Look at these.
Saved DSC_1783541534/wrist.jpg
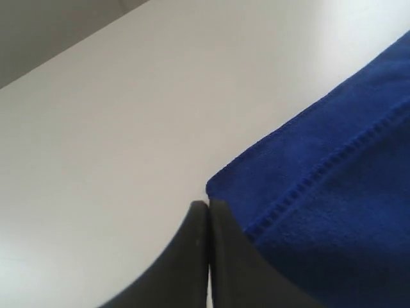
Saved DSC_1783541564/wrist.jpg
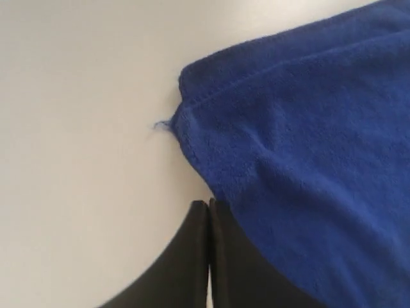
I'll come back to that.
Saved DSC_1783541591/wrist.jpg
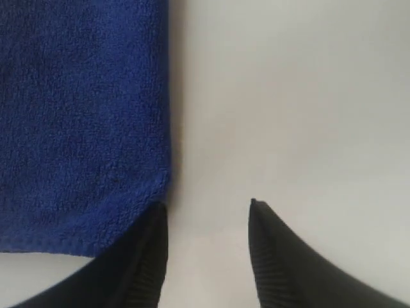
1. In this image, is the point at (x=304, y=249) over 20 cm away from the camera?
No
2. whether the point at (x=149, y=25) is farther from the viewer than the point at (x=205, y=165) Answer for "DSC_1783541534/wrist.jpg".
Yes
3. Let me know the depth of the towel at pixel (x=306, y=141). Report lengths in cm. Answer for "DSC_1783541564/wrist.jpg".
23.0 cm
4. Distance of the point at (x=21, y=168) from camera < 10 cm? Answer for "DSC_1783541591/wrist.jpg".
No
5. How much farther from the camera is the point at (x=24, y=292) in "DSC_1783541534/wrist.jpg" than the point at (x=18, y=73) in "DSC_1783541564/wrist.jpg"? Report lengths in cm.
4.6 cm
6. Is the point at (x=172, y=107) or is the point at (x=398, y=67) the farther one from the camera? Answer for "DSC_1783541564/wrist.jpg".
The point at (x=398, y=67)
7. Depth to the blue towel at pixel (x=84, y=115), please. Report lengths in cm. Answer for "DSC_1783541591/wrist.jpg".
16.3 cm
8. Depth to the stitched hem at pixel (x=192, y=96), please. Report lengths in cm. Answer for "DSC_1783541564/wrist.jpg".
22.6 cm
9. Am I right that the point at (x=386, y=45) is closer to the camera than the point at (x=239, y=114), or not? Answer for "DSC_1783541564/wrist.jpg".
No
